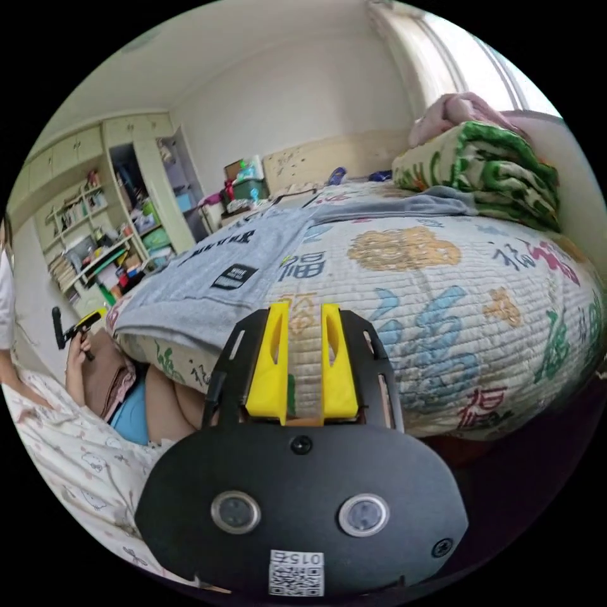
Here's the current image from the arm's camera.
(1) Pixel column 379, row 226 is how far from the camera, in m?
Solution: Looks like 0.556 m.
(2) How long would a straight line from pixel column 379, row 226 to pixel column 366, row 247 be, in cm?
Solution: 18.1 cm or so.
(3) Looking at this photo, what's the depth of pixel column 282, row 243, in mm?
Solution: Roughly 627 mm from the viewpoint.
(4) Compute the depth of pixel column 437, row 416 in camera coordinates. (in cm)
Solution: 24.2 cm.
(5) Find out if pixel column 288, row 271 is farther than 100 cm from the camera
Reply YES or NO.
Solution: NO
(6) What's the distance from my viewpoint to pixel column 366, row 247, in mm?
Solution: Maybe 460 mm.
